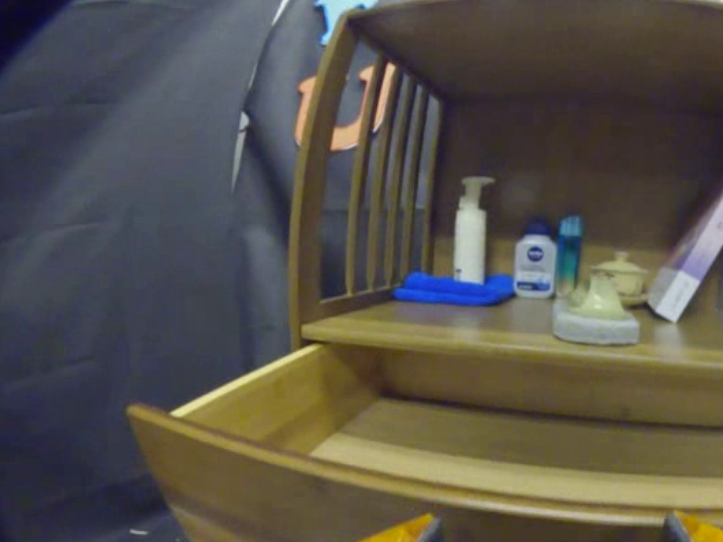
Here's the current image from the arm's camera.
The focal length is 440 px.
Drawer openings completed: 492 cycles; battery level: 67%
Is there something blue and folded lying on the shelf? Yes, a folded blue cloth is lying on the shelf.
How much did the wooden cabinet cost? I can't tell the cabinet's price from a photo.
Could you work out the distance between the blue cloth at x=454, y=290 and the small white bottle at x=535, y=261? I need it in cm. 14.5
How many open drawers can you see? There is one open drawer.
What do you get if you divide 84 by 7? It's 12.
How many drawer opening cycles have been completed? 492 drawer opening cycles have been completed.
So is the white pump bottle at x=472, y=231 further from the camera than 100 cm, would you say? no
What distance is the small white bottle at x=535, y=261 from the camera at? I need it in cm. 60.6
